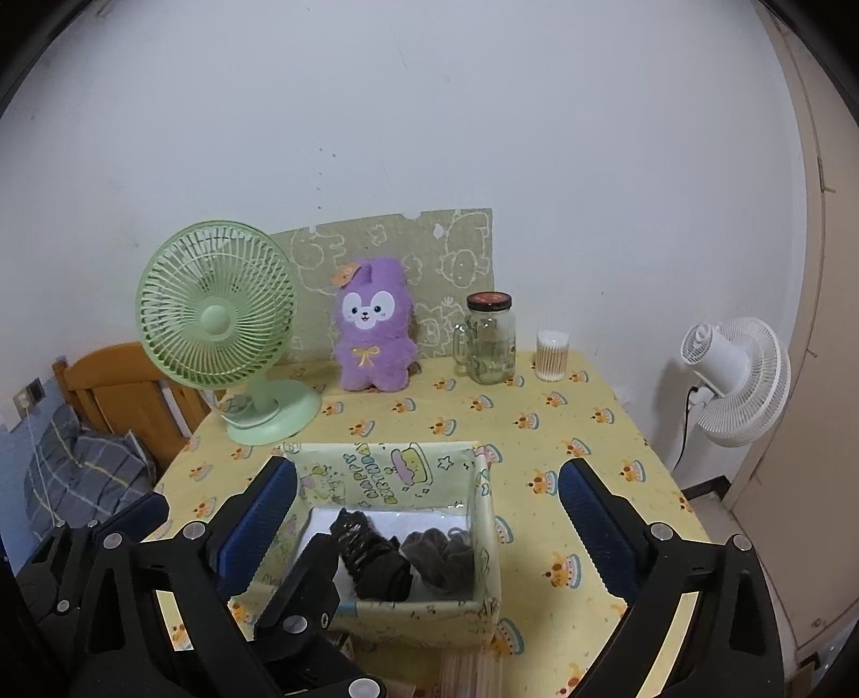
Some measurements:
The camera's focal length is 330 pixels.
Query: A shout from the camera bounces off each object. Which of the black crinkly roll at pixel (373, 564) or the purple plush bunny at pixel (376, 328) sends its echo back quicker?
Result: the black crinkly roll
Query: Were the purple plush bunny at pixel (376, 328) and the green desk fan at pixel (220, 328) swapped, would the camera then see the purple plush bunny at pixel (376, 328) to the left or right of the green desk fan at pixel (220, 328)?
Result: left
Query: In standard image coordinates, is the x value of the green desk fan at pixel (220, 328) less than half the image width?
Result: yes
